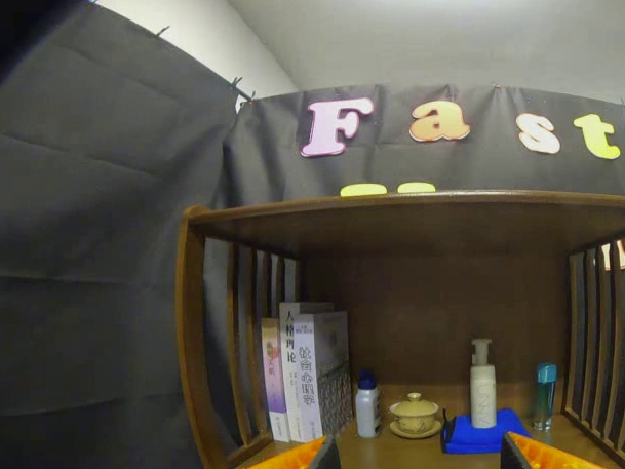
Figure out whether the spot at pixel [512, 257] or the spot at pixel [317, 158] is nearer the camera. Tell me briefly.
The spot at pixel [512, 257] is in front.
